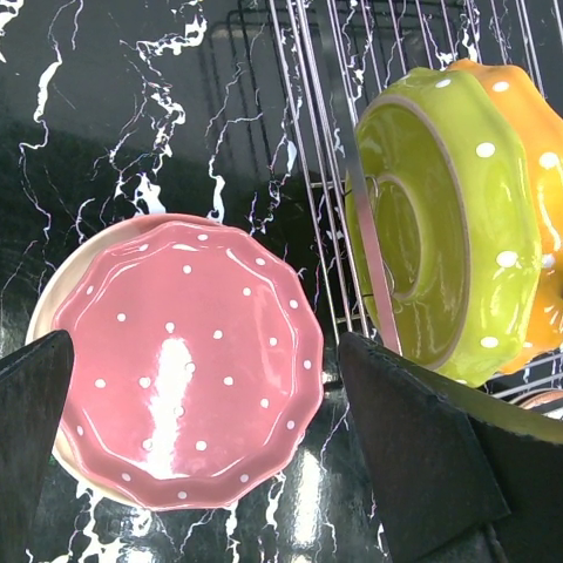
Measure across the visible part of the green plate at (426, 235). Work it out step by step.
True size ≈ 17.3 cm
Edge pixels: (424, 68), (489, 376)
Size in the image = √((489 − 424)² + (376 − 68)²) = 315 px
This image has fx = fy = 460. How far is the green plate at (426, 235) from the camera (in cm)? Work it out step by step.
Distance from the camera = focal length × true size / size in the image = 460 × 17.3 / 315 = 25.3 cm
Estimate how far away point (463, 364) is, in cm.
24.1
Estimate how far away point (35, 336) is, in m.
0.293
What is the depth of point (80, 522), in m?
0.312
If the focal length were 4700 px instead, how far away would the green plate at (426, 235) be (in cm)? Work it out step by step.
Distance from the camera = focal length × true size / size in the image = 4700 × 17.3 / 315 = 258.1 cm
